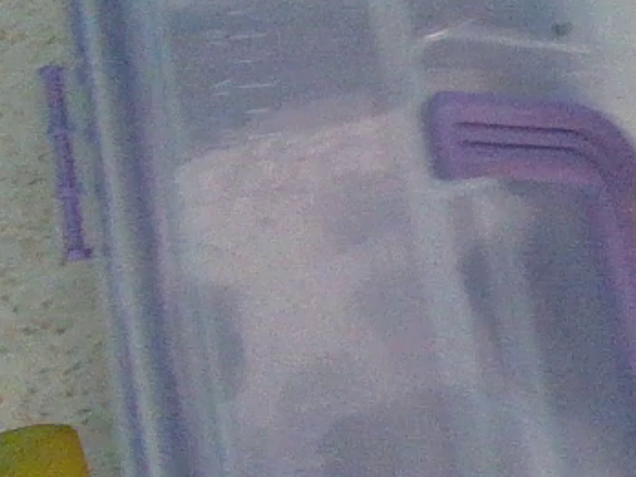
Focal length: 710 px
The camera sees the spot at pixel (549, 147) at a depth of 153 mm.
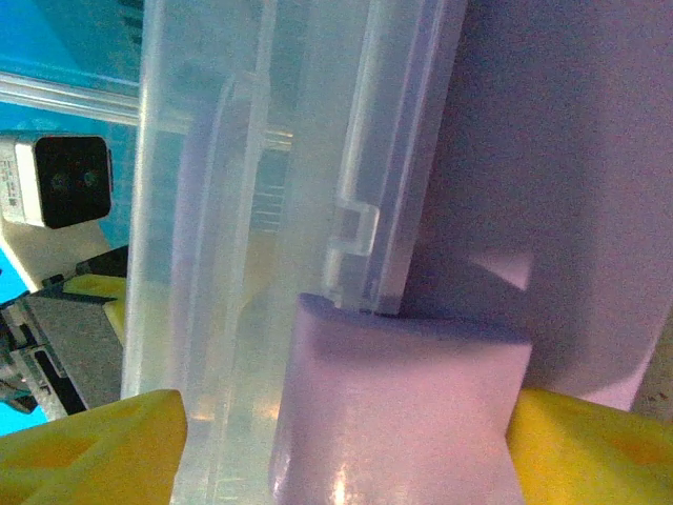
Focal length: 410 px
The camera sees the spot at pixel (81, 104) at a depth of 742 mm.
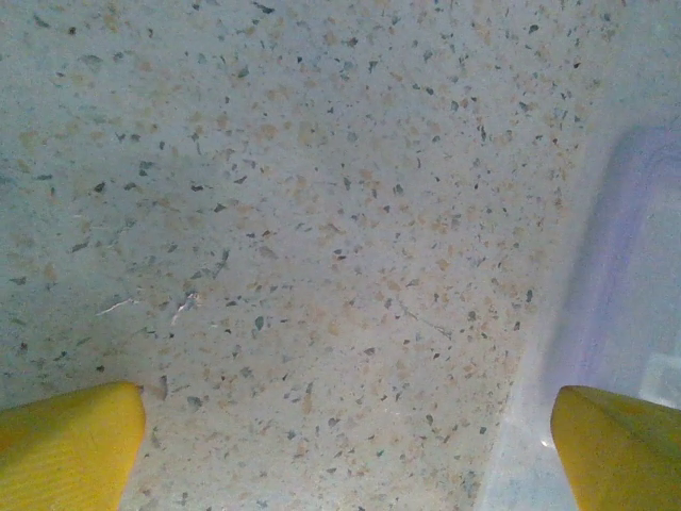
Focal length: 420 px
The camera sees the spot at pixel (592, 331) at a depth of 166 mm.
